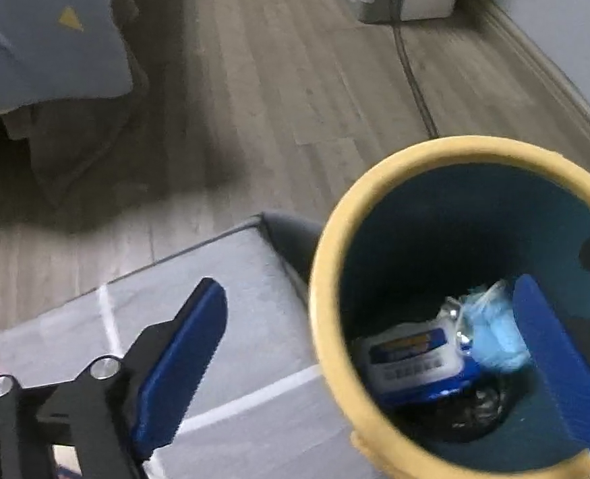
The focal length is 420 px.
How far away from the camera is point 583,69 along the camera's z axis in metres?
0.548

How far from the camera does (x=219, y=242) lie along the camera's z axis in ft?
0.950

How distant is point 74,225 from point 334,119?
451 millimetres

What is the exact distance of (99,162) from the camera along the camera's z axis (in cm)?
62.8

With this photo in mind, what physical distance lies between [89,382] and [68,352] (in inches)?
8.66

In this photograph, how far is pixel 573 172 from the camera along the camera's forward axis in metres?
0.267

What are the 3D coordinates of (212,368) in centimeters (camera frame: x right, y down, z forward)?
(-5.3, 8.1, 24.9)

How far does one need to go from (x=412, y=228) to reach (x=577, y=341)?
26.1cm

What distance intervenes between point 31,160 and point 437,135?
0.677m

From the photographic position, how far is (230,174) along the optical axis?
0.609 m

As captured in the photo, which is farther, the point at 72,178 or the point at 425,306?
the point at 72,178

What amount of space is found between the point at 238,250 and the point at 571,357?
23.4cm

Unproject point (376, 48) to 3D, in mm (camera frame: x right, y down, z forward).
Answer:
(155, -377, 750)

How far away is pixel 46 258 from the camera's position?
1.792 ft

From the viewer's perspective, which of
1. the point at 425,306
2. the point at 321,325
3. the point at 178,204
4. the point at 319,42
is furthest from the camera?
the point at 319,42

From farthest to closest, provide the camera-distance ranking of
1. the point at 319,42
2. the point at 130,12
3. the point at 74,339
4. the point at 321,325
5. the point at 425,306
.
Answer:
1. the point at 319,42
2. the point at 130,12
3. the point at 425,306
4. the point at 74,339
5. the point at 321,325

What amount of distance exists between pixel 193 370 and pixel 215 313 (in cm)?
2.0

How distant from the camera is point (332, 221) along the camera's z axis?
10.10 inches

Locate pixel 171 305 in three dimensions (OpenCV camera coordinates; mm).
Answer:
(-83, 46, 269)

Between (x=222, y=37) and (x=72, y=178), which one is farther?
(x=222, y=37)

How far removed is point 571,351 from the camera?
0.244 feet

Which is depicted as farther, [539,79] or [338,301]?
[539,79]

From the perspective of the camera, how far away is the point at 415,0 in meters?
0.754
